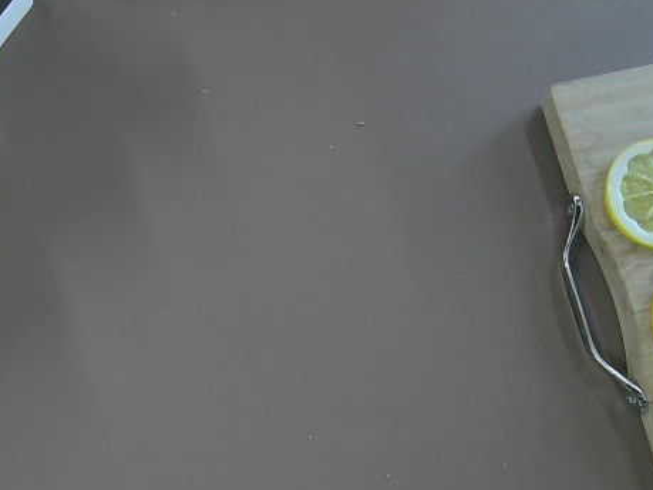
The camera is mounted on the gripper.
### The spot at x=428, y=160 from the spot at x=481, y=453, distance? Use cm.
About 15.9 cm, straight-line.

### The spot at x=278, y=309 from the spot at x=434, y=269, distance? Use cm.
About 8.6 cm, straight-line.

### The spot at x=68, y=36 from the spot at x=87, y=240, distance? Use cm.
About 11.8 cm, straight-line.

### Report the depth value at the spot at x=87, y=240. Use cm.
Estimated at 35.2 cm.

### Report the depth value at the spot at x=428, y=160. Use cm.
37.0 cm from the camera.

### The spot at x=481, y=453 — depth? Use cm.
The camera is 33.7 cm from the spot at x=481, y=453.

